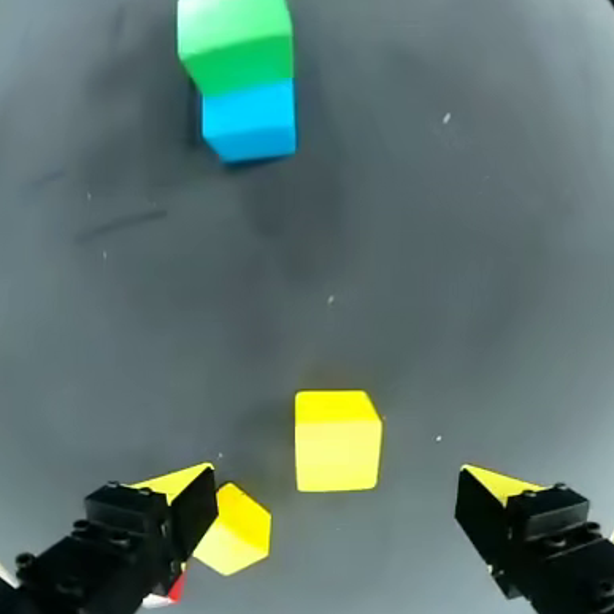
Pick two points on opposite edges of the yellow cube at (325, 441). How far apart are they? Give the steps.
Physical size ≈ 3.0 cm
Endpoints: (295, 441), (379, 441)
Size in pixels = 379 − 295 = 84 px
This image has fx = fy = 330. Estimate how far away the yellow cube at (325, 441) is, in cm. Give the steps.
Distance = focal length × physical size / size in pixels = 330 × 3.0 / 84 = 11.8 cm
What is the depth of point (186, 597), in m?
0.174
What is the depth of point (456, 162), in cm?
12.2
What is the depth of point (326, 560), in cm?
17.1
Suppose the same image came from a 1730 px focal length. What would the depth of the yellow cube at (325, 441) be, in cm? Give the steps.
Distance = focal length × physical size / size in pixels = 1730 × 3.0 / 84 = 61.8 cm
